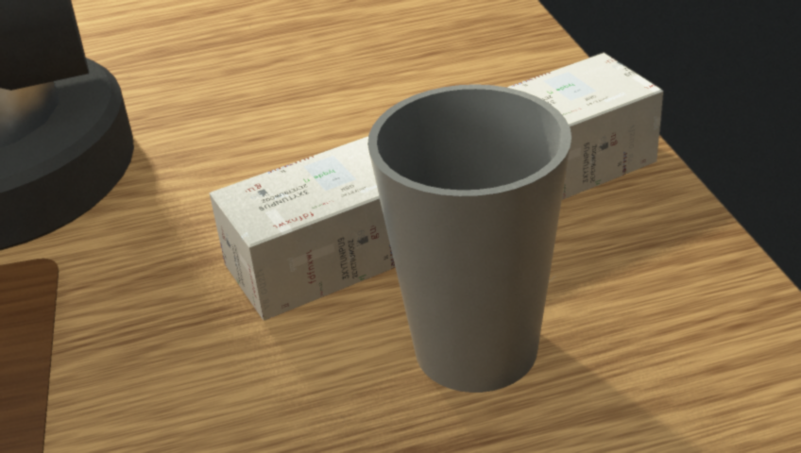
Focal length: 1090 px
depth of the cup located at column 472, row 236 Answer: 33.6 cm.
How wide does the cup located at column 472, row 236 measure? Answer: 5.6 cm.
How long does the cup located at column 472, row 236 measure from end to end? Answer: 10.6 cm.
